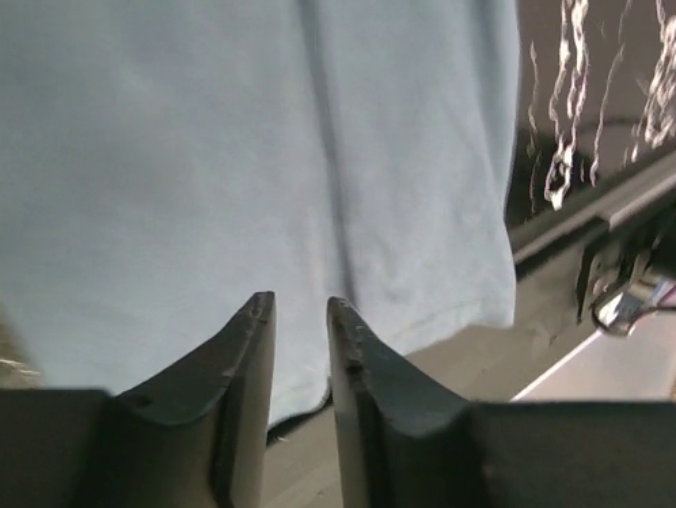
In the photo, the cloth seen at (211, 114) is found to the left of the gripper.
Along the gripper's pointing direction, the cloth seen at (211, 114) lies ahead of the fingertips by 3 in.
